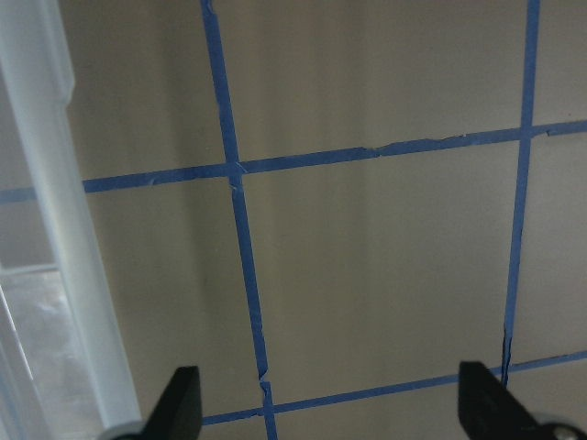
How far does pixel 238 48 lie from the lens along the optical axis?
11.88 inches

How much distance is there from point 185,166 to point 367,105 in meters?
0.146

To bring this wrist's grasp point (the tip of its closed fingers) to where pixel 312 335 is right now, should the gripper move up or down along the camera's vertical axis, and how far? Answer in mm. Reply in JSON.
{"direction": "down", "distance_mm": 48}

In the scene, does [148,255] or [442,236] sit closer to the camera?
[148,255]

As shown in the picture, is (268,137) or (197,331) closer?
(268,137)

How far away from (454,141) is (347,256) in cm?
12.9

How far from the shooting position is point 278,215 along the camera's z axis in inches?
13.69

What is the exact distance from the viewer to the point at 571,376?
0.448 m

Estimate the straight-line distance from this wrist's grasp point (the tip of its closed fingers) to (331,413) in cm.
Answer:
29.8

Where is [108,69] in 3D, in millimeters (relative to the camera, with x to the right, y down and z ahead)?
(-130, -105, 296)

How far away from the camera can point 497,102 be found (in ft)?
1.110

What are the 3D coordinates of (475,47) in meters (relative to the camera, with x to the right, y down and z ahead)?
(0.136, -0.131, 0.322)

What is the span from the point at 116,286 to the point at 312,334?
174 millimetres

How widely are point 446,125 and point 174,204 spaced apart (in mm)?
224

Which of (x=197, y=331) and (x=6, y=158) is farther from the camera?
(x=197, y=331)

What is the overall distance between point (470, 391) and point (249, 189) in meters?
0.235

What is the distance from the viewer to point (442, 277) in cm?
38.7

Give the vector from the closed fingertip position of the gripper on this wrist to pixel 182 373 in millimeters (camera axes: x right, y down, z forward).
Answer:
(-48, -8, -22)

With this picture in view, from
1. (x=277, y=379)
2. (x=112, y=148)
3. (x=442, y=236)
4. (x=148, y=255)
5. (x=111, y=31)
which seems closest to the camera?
(x=111, y=31)

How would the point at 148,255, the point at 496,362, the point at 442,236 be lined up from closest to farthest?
the point at 148,255, the point at 442,236, the point at 496,362

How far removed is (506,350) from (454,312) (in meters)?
0.079

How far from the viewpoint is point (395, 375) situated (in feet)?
1.371

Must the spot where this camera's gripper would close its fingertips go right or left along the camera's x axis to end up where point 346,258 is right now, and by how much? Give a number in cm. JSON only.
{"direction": "right", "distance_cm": 3.2}

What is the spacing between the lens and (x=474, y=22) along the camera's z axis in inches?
12.42

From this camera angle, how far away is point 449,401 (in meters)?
0.439

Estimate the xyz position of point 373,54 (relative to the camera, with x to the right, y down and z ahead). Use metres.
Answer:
(0.058, -0.122, 0.314)

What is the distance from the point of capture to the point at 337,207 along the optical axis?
352mm
